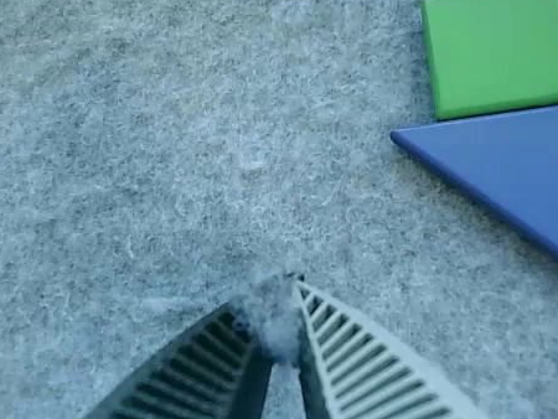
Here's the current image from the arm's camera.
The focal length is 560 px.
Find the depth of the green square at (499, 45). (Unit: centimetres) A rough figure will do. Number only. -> 14
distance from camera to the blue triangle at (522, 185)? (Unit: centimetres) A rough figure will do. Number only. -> 13
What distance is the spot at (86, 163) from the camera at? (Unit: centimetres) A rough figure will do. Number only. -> 18
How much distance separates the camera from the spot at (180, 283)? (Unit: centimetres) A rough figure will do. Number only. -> 16
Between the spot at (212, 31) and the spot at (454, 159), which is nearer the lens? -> spot at (454, 159)
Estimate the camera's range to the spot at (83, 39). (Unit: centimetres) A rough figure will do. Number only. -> 19
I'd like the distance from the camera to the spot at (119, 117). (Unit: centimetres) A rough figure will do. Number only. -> 18
